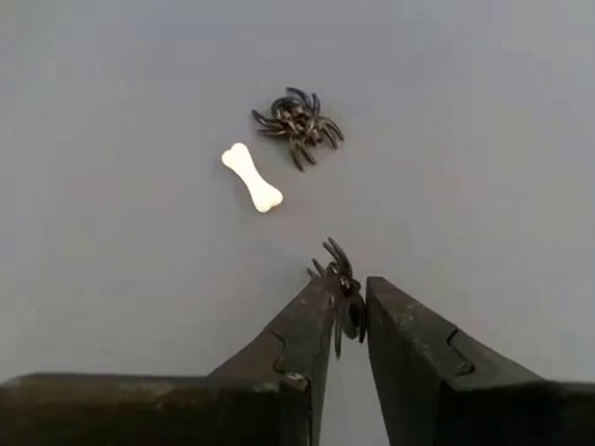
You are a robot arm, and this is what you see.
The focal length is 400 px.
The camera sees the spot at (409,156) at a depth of 0.148 m.
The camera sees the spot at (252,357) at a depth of 0.063 m.
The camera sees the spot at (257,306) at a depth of 0.121 m.
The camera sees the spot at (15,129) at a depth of 0.129 m.
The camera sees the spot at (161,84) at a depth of 0.142 m.
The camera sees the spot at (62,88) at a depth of 0.136 m.
